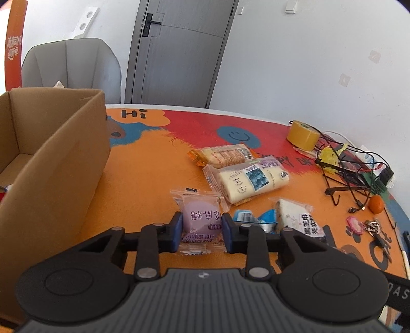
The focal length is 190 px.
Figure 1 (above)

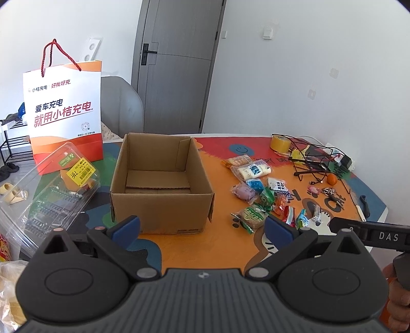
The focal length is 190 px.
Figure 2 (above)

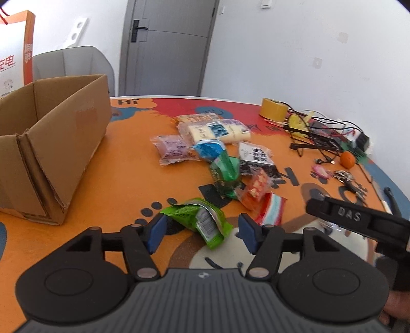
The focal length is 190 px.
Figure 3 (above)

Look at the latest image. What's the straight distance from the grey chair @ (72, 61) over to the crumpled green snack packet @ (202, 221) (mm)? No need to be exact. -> ~943 mm.
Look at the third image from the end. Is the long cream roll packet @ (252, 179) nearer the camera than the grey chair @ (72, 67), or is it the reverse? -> The long cream roll packet.
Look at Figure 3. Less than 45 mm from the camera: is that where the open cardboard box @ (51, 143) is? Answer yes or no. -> No.
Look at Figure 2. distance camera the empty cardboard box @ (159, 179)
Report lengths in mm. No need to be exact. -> ~429 mm.
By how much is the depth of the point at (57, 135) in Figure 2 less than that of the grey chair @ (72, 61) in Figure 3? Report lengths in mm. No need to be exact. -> 269 mm.
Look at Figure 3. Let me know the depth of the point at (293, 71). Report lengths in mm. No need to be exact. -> ~810 mm.
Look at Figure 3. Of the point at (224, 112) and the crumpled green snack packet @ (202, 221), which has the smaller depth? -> The crumpled green snack packet @ (202, 221).
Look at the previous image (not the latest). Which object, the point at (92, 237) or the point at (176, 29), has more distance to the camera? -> The point at (176, 29).
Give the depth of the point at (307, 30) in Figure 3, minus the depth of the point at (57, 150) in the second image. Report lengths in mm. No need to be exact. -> 361 mm.
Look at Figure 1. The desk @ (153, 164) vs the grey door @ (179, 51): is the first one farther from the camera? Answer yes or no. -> No.
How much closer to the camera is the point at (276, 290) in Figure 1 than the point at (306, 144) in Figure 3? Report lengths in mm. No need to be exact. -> 321 mm.
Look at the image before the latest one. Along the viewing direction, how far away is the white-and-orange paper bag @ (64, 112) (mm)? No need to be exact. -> ~337 mm.
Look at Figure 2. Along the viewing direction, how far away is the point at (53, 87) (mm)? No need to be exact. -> ~289 mm.
